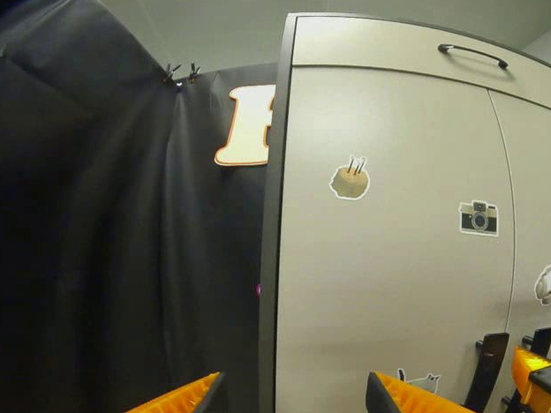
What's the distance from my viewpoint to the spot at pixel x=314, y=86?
29.0 centimetres
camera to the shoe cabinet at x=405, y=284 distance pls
22.9 centimetres
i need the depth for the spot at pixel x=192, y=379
64.6 centimetres
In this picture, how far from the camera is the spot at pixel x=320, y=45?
30.7 centimetres
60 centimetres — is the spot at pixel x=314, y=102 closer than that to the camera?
Yes
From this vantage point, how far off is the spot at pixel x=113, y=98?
53.5 centimetres
